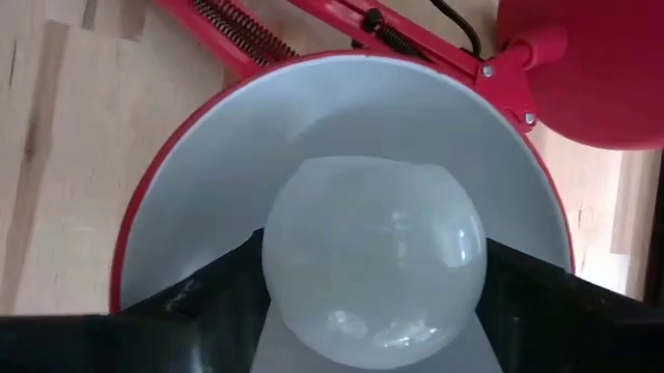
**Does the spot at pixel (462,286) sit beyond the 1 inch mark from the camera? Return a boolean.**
True

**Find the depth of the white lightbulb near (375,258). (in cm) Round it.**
Approximately 8 centimeters.

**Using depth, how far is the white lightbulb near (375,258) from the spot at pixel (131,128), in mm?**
Approximately 163 millimeters.

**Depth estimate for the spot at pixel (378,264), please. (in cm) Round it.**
Approximately 8 centimeters.

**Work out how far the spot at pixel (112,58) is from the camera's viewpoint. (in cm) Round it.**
Approximately 18 centimeters.

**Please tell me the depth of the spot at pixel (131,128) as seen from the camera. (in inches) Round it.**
Approximately 7 inches.

